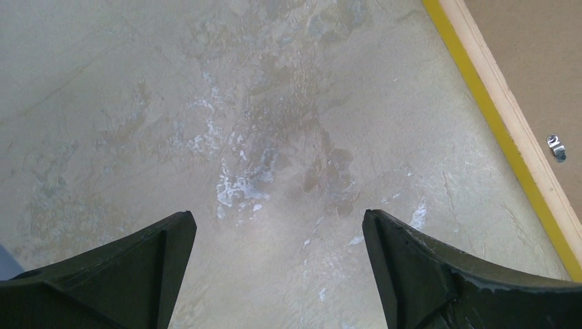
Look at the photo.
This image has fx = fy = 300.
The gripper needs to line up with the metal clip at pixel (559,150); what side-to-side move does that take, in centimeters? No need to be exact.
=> 21 centimeters to the right.
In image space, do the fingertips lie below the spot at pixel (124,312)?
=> No.
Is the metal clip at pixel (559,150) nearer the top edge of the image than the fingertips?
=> Yes.
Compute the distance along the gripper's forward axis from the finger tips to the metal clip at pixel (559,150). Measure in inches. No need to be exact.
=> Around 3 inches.
